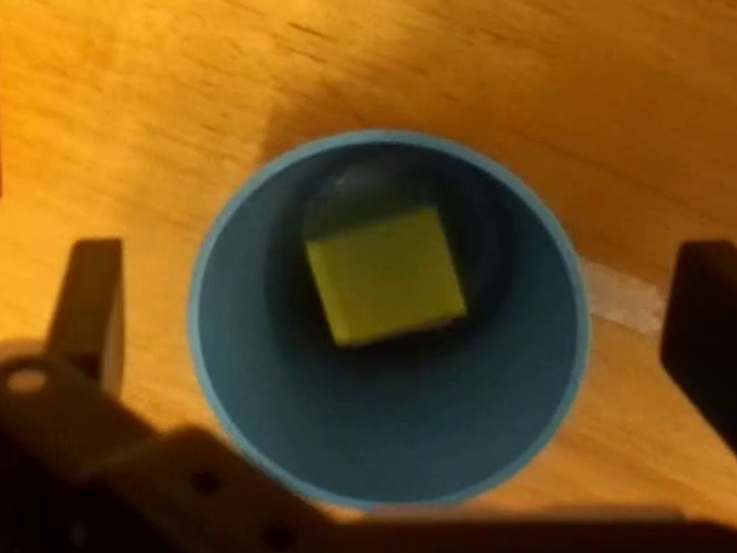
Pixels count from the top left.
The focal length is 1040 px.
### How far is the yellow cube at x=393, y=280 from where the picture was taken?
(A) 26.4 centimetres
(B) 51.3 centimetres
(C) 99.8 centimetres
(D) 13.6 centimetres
A

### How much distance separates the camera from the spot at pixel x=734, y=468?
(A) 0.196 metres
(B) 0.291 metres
B

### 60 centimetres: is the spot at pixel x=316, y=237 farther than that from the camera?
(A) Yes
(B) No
B

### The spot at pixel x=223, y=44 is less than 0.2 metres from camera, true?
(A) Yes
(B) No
B

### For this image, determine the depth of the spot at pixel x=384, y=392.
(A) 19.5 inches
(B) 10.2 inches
B

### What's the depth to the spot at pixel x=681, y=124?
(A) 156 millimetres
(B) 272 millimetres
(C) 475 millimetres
B

